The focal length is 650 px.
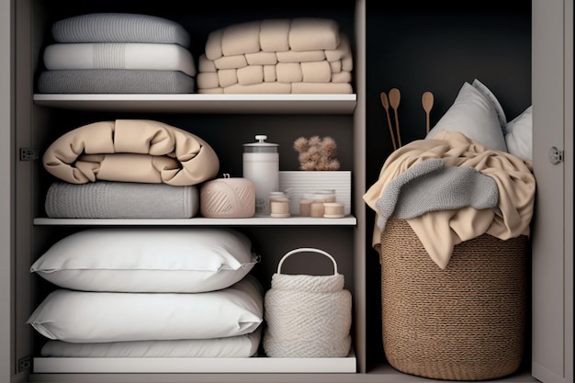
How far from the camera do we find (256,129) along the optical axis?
245cm

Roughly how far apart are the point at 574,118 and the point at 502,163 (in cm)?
28

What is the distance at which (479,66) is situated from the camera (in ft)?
7.97

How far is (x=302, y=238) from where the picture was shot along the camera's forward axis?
96.7 inches

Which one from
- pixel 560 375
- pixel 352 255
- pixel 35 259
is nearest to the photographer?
pixel 560 375

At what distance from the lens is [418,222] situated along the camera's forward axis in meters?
1.83

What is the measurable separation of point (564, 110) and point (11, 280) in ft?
5.35

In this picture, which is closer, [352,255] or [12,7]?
[12,7]

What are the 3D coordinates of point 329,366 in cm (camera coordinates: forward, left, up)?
(202, -13, -55)

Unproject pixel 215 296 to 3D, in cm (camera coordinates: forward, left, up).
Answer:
(203, 23, -33)

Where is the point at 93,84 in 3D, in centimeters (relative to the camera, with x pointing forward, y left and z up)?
(211, 63, 35)

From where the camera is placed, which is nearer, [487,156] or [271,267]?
[487,156]

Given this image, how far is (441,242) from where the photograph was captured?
180 cm

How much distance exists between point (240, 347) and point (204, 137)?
0.83 m

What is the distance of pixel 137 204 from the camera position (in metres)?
2.06

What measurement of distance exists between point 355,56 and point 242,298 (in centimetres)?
91

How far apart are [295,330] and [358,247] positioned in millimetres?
333

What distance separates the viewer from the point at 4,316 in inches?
75.0

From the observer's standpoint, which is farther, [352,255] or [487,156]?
[352,255]

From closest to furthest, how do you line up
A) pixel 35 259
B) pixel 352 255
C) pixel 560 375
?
1. pixel 560 375
2. pixel 35 259
3. pixel 352 255

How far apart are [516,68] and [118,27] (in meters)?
1.45

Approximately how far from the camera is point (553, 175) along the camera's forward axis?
1771 millimetres

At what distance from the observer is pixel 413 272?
190 centimetres
